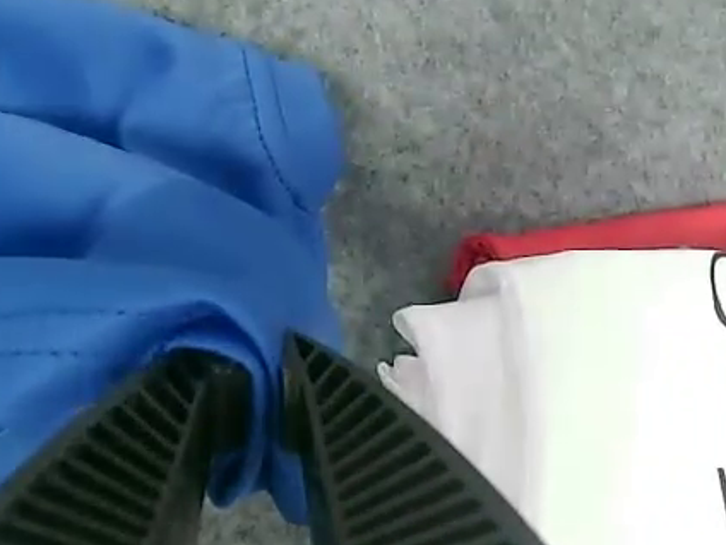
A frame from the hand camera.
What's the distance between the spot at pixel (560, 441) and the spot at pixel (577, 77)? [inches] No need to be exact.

7 inches

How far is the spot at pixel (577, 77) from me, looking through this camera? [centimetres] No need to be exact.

33 centimetres

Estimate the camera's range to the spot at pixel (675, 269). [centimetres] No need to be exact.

27 centimetres

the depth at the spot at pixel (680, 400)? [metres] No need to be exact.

0.26 metres

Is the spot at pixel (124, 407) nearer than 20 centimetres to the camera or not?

yes

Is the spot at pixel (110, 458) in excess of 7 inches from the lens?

no

